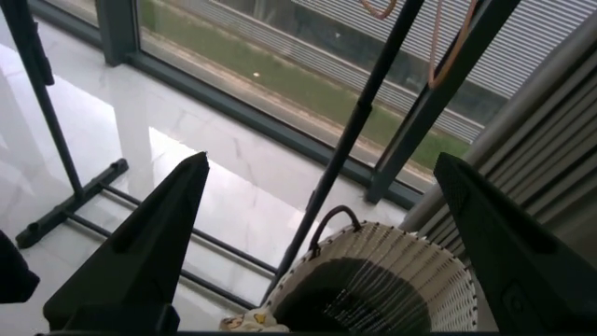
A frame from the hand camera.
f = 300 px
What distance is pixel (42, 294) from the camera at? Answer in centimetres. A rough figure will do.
Somewhere near 81cm.
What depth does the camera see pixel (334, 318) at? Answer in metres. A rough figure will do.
0.84m.
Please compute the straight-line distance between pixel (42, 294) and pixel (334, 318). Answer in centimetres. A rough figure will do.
They're about 80cm apart.
